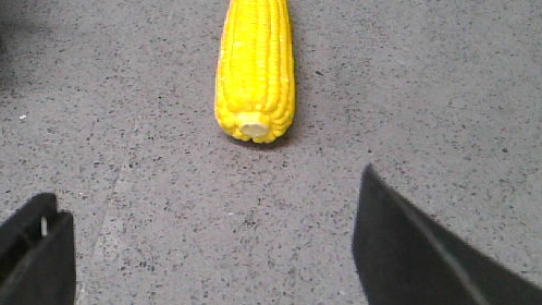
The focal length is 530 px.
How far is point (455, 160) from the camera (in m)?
0.337
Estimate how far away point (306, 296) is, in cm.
27.9
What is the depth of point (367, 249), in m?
0.108
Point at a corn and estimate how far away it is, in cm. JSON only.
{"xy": [255, 82], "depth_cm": 33.0}
